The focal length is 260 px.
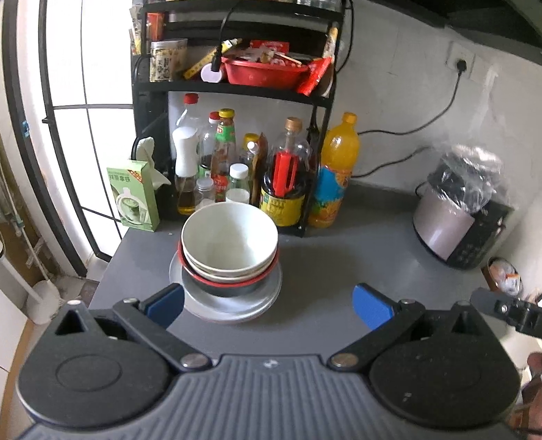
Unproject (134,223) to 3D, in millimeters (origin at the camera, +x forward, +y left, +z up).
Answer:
(546, 316, -8)

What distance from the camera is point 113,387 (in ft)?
0.139

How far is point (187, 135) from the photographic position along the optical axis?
0.484 m

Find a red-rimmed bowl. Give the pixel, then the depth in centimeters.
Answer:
(232, 282), 37.6 centimeters

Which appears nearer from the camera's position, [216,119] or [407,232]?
[216,119]

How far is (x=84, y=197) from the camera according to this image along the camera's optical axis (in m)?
0.960

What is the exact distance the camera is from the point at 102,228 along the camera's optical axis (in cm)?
106.5

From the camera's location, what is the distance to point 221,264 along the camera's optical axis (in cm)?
44.9

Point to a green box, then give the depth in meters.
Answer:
(133, 196), 0.494 meters

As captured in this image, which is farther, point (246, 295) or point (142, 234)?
point (142, 234)

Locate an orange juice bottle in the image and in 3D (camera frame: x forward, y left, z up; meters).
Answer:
(334, 177), at (0.544, -0.135, 0.092)

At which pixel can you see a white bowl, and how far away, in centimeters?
(229,242), 46.5 centimeters

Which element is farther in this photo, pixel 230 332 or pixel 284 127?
pixel 284 127

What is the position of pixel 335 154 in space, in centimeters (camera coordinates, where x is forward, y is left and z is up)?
(51.6, -13.3, 13.6)

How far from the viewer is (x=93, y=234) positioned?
111.1cm

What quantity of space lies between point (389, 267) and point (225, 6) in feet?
2.163

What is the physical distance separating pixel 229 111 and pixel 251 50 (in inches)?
6.00

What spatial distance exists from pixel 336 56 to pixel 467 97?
18.73 inches

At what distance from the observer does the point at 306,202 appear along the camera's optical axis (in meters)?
0.560

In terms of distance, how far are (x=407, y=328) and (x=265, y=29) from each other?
611 millimetres

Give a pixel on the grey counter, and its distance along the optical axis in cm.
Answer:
(342, 256), 58.5 cm

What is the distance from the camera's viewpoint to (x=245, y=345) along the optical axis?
1.332ft
